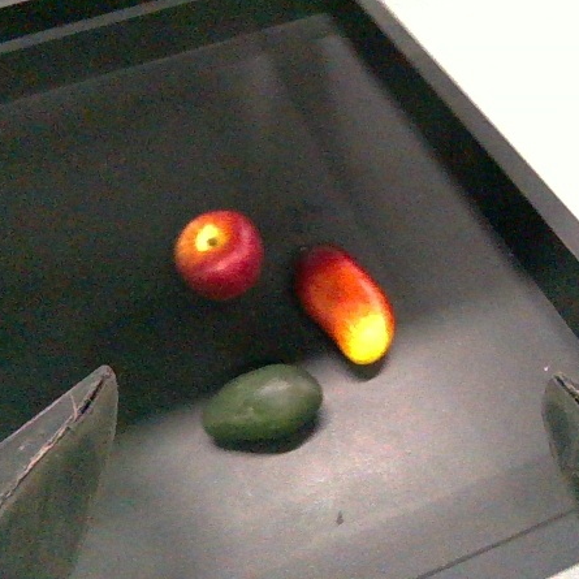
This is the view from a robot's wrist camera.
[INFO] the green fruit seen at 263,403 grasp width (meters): 0.052
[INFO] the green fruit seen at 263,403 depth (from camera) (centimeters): 38.0
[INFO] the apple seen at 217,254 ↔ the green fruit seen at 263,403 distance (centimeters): 13.8
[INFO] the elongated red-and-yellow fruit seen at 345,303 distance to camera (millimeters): 434
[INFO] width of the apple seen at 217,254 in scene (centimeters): 7.9
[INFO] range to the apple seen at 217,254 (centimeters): 44.9
